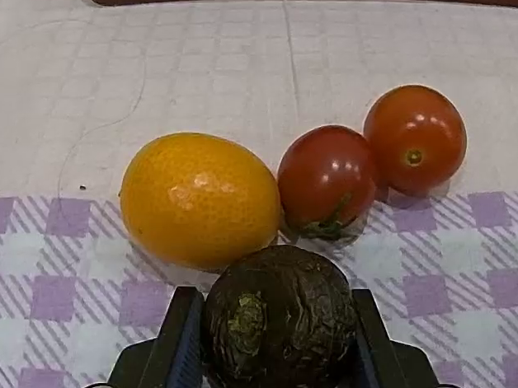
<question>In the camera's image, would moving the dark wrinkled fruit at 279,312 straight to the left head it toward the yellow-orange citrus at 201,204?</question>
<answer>Yes.</answer>
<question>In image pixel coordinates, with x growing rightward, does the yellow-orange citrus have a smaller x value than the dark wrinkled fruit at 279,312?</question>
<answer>Yes.</answer>
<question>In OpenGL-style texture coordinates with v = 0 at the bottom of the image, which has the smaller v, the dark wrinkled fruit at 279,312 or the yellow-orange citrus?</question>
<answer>The dark wrinkled fruit.</answer>
